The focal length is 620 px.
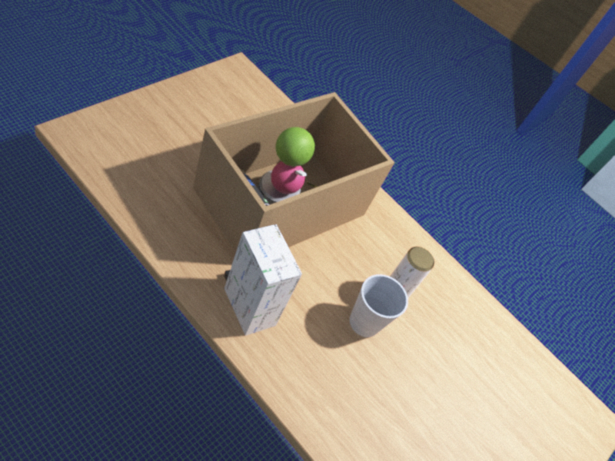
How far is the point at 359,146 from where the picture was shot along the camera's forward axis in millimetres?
1226

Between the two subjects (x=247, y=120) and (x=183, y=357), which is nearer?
(x=247, y=120)

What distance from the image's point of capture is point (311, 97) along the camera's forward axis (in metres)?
2.616

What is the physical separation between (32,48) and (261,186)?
5.192 ft

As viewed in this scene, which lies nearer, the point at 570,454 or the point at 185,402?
the point at 570,454

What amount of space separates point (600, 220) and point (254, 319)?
2136mm

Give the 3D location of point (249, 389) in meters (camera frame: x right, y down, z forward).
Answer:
(-0.097, 0.264, 1.026)

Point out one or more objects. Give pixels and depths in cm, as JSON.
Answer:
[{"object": "ball", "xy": [287, 178], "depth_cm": 117.7}, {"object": "box", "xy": [261, 279], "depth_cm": 94.5}, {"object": "can", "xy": [413, 268], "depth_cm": 109.0}, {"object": "cup", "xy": [381, 301], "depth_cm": 113.6}]

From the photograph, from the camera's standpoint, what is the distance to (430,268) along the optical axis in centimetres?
109.4

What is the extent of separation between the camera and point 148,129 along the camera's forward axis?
127.8cm

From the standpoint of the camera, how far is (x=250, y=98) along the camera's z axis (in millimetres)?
1417

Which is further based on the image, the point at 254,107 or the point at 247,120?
the point at 254,107

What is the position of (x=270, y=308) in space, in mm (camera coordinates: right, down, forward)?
(-61, 128, 1013)

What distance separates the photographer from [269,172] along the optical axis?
1.249m

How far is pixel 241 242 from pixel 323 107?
0.400 metres

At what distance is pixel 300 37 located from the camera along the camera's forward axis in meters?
2.839

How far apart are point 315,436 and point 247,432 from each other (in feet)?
2.549

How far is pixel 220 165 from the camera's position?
1.090 meters
